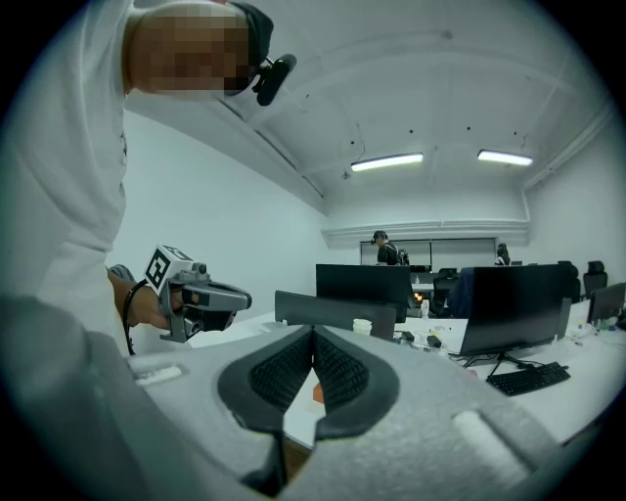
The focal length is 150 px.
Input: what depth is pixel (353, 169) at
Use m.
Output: 2.388 m
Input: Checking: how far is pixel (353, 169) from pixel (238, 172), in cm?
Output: 187.4 cm
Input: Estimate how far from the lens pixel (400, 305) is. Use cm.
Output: 81.7 cm
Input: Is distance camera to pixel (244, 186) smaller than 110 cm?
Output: no
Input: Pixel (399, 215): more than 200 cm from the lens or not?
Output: yes
